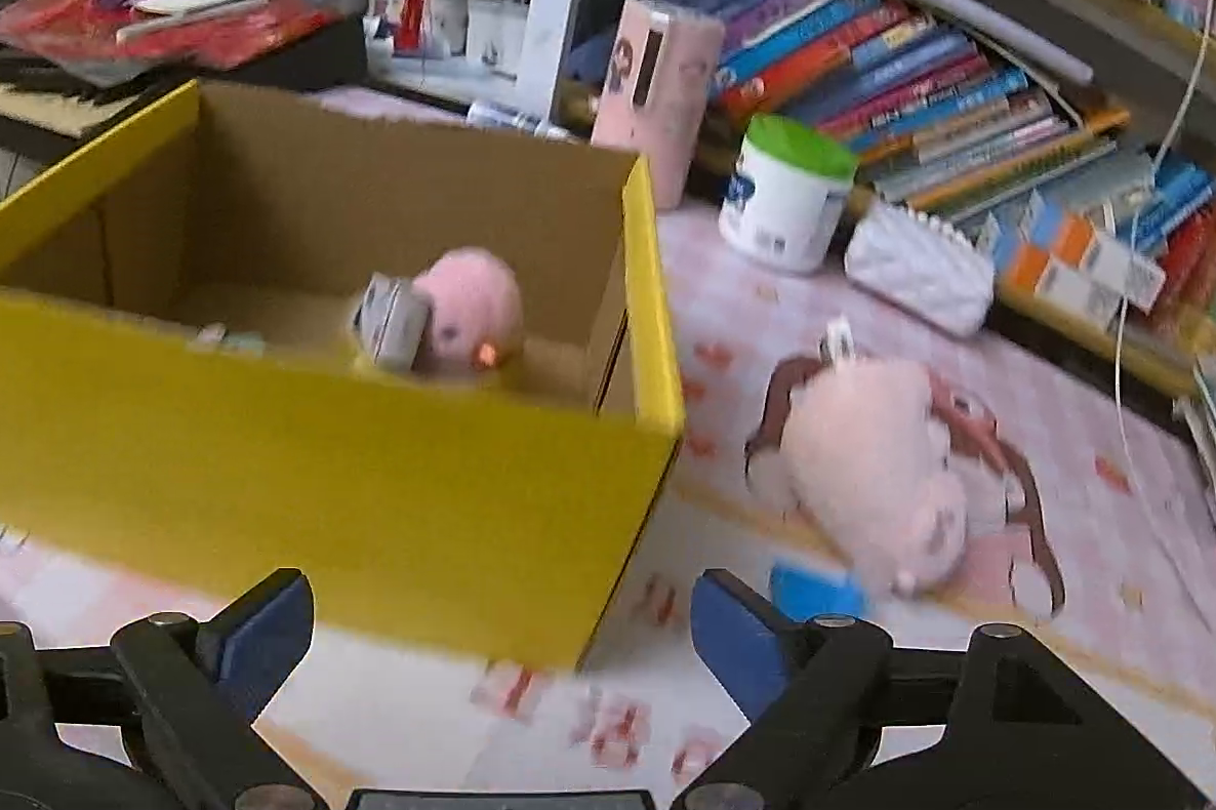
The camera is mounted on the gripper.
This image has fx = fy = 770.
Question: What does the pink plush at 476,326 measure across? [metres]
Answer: About 0.037 m.

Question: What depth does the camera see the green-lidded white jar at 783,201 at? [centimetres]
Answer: About 52.9 cm.

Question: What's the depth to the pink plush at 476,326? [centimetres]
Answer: About 31.4 cm.

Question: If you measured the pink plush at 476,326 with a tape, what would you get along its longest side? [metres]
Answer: About 0.052 m.

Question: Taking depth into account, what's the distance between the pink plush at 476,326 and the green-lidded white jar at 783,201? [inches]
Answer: About 13.0 in.

